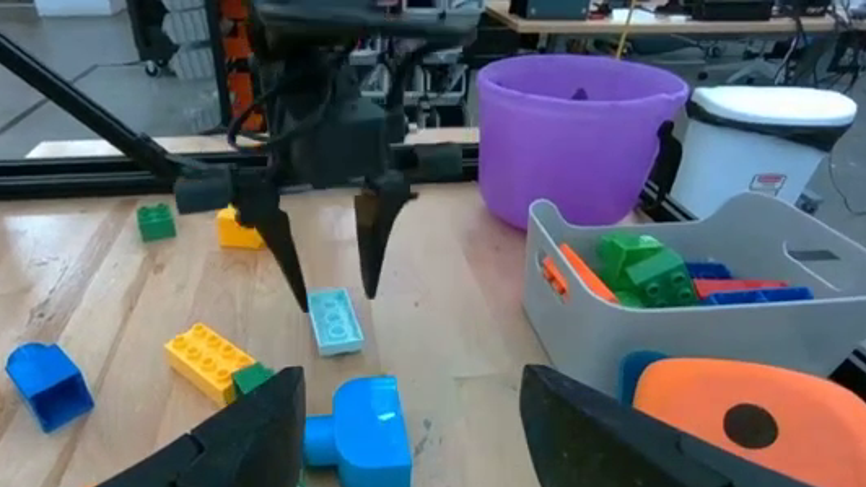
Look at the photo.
Is a left pan the correct fix for the blue brick located at <41, 368> being off-centre?
A) yes
B) no
A
From the camera's view, which way would the blue brick located at <41, 368> have to be slid to move it away from the gripper, right or left?
A) right
B) left
B
Would cropping away the left half of this picture keep the green brick located at <157, 227> in view?
A) no
B) yes
A
